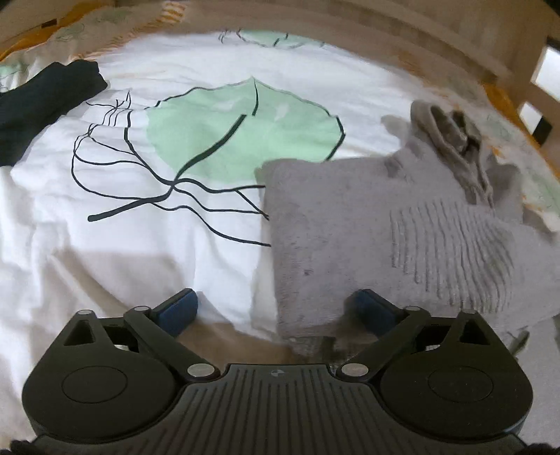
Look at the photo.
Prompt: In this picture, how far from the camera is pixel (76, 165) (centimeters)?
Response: approx. 17.1 cm

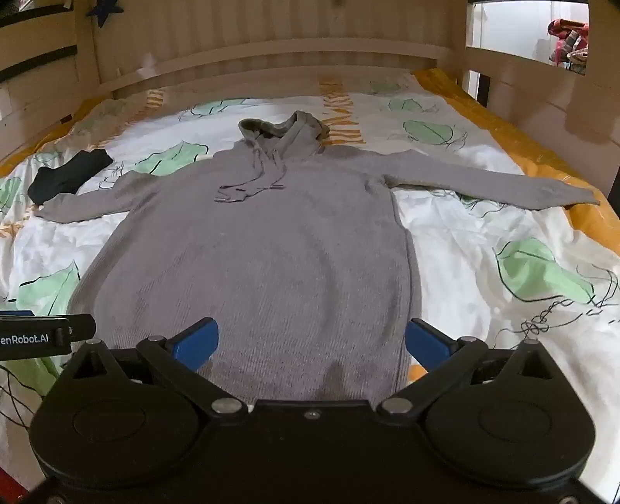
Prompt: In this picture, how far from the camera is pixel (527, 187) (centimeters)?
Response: approx. 39.7 cm

